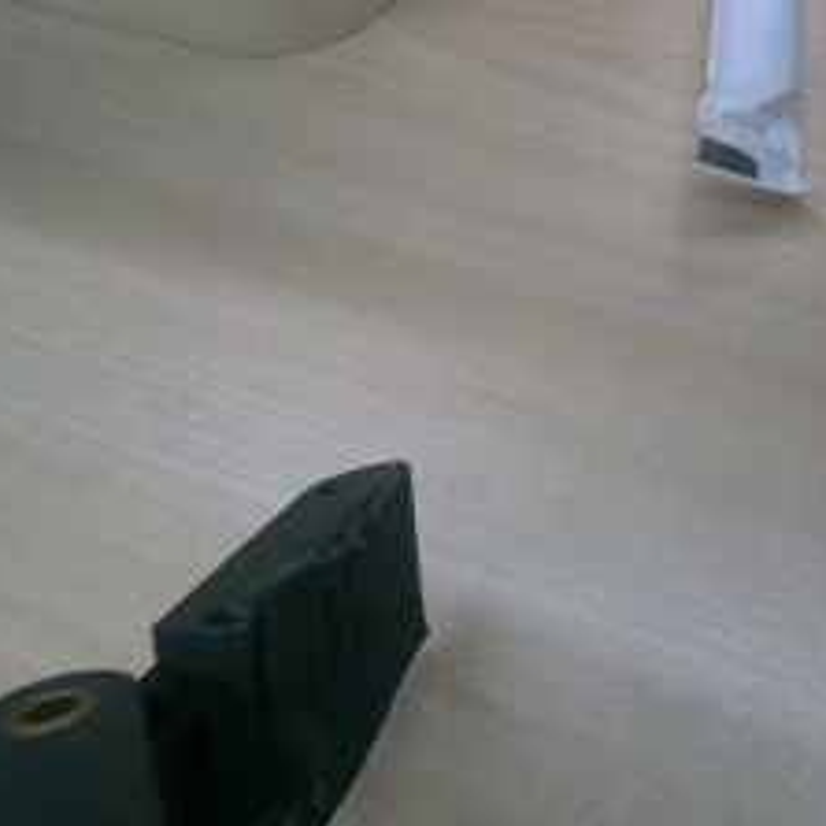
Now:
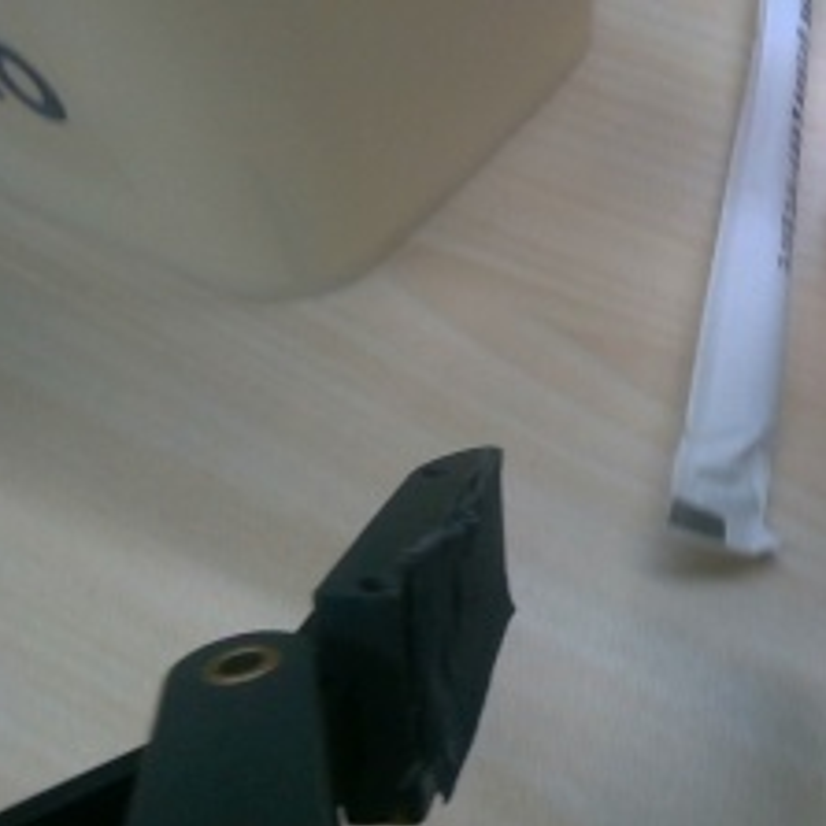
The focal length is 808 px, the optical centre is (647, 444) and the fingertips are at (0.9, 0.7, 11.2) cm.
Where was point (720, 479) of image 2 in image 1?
[748, 126]
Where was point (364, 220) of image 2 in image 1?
out of view
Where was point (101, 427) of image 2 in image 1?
[120, 173]
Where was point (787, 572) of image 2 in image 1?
out of view
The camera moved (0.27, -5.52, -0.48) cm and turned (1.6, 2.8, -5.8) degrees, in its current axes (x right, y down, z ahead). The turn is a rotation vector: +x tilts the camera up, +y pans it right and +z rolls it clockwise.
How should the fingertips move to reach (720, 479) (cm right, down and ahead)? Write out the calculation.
Same point in image 1: (748, 126)
Lens distortion: small
With the camera's turn undone = (748, 126) rotated by (-1.6, -2.8, 5.8) degrees = (737, 163)
Disparity in y = 163 - 479 = -316 px
Pixels from centre = 163 - 444 = -281 px
Depth = (focal length * move down - pixels from centre * move ahead) / disparity = (808 * (-5.52) - (-281) * (-0.48)) / (-316) = (-4460.16 - 134.88) / (-316) = -4595.04 / (-316) = 14.5 cm
Right of the camera = (x - centre x) * depth / focal length = (720 - 647) * 14.5 / 808 = 1.3 cm
Down from the camera = (y - centre y) * depth / focal length = (479 - 444) * 14.5 / 808 = 0.6 cm
Offset = (right, down, depth) - fingertips = (1.3, 0.6, 14.5) - (0.9, 0.7, 11.2) = (0.4, -0.1, 3.3) cm
Between the fingers? no
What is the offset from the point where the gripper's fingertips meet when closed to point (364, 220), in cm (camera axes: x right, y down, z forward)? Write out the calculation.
Same point in image 1: out of view, so can't triangulate
Estimated depth: about 16.9 cm
Right of the camera = (x - centre x) * depth / focal length = (364 - 647) * 16.9 / 808 = -5.9 cm
Down from the camera = (y - centre y) * depth / focal length = (220 - 444) * 16.9 / 808 = -4.7 cm
Offset = (right, down, depth) - fingertips = (-5.9, -4.7, 16.9) - (0.9, 0.7, 11.2) = (-6.8, -5.4, 5.7) cm
Between the fingers? no
